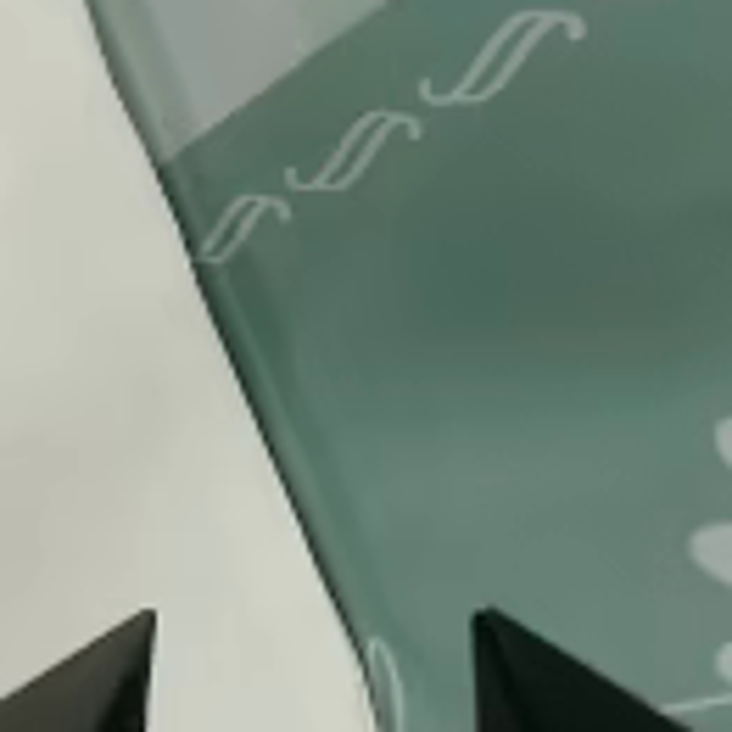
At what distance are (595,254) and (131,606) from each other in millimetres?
154

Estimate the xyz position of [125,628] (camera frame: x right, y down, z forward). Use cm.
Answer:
(-3.5, 3.8, 18.3)

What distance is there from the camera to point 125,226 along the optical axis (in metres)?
0.277

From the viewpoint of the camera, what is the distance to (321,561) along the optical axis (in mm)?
269

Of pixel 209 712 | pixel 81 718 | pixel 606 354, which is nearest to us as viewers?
pixel 81 718

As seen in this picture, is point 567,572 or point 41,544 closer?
point 567,572

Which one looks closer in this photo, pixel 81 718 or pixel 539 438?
pixel 81 718

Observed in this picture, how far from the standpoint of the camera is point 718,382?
0.210 m

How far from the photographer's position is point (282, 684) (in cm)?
28.7

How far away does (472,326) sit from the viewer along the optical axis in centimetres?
23.3

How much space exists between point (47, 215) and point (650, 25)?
148mm

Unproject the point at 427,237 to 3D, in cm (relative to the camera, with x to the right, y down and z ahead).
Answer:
(1.1, -2.3, 23.3)

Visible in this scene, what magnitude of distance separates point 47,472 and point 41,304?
1.70 inches

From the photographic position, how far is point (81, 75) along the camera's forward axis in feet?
0.898

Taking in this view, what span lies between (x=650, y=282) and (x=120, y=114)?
0.121m

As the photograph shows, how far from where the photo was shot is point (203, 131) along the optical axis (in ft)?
0.846

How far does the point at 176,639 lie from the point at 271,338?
0.282 ft

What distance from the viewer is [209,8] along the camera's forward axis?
24.9 centimetres

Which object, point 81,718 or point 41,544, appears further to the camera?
point 41,544

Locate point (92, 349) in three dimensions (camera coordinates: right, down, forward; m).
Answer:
(-0.063, -0.004, 0.293)

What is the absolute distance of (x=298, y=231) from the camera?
0.250 meters

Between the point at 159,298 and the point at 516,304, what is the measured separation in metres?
0.088

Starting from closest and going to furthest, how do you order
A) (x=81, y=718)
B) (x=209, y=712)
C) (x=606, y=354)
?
(x=81, y=718), (x=606, y=354), (x=209, y=712)
